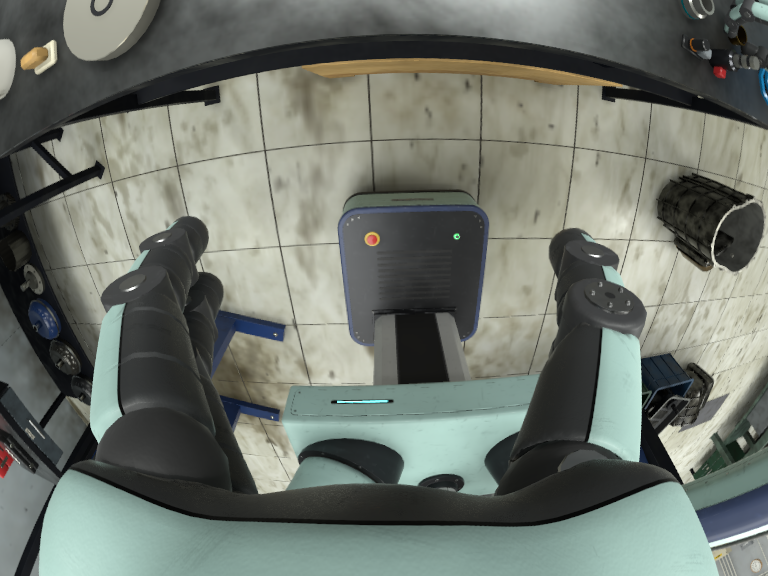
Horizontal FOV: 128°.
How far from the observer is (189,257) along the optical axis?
0.403 feet

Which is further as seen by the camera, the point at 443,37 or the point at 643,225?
the point at 643,225

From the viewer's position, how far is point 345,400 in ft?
1.657

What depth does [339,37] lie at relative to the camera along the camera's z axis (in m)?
0.270

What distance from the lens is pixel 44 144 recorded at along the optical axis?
3.382 feet

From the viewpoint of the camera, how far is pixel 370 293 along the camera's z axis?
1.183 meters

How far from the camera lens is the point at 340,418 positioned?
0.477m

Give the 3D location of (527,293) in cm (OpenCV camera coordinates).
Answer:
(66.0, 2.5, 149.3)

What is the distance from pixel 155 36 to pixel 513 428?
71.5 centimetres

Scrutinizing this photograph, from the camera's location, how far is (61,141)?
3.419 ft

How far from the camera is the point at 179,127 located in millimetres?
1093

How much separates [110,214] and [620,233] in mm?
2409

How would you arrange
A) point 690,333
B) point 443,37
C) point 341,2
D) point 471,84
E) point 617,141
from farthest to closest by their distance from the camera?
point 690,333 > point 617,141 > point 471,84 > point 443,37 > point 341,2

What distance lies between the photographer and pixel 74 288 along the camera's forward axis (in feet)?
4.820

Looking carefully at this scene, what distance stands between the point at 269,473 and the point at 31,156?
2710mm

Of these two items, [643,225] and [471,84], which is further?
[643,225]

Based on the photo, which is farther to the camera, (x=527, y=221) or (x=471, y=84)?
(x=527, y=221)

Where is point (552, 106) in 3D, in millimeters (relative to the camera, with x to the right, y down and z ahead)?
(635, -684, 1069)

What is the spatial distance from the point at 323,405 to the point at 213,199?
43.67 inches

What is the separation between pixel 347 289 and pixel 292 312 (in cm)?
48.1

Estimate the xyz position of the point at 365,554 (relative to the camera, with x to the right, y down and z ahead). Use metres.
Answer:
(-0.002, 0.022, 0.023)

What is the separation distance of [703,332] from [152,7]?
116.09 inches

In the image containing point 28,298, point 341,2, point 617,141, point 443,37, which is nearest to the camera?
point 341,2
